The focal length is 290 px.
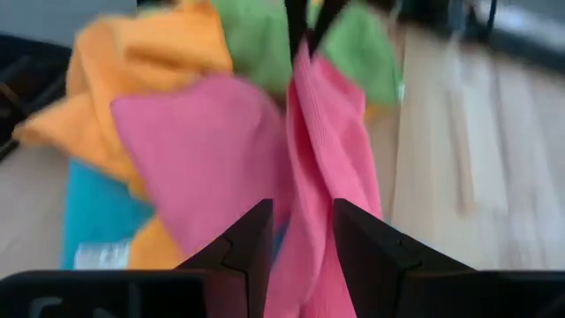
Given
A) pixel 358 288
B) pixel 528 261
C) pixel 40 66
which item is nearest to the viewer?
pixel 358 288

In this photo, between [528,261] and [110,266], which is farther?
[528,261]

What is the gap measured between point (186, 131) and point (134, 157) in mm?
42

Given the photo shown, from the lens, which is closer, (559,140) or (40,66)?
(40,66)

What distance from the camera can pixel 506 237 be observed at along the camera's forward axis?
295 millimetres

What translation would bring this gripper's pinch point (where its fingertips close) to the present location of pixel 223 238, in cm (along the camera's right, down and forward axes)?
(-2.5, 0.1, -3.6)

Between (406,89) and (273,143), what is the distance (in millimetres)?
242

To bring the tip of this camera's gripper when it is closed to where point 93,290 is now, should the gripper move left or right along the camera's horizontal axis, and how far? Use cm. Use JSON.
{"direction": "left", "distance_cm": 3.4}

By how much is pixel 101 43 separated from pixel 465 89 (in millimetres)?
458

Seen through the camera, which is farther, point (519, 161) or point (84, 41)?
point (519, 161)

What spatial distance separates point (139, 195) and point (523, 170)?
0.431m

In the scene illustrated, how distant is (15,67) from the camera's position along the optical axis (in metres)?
0.231

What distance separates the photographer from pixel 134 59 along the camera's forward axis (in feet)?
0.811

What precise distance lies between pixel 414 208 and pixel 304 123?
17.0 cm

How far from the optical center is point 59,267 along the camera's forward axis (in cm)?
19.9

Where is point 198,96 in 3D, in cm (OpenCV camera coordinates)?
(-7.1, -5.6, 25.0)

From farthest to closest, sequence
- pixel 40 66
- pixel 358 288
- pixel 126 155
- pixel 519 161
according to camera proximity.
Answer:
pixel 519 161
pixel 40 66
pixel 126 155
pixel 358 288

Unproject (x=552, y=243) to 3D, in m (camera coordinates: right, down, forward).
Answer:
(0.291, 0.087, 0.304)

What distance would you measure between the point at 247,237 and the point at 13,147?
0.262 meters

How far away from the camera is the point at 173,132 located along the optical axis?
218 mm

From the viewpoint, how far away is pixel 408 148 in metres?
0.330

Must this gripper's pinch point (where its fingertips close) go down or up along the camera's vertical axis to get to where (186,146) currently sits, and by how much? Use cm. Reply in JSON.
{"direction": "up", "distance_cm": 3.0}

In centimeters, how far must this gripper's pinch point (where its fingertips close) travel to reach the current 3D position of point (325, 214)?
6.6

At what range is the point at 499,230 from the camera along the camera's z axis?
297 mm

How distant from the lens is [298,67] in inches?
7.75

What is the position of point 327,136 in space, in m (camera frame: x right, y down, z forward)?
(0.031, -0.016, 0.187)

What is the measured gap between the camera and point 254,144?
232 millimetres
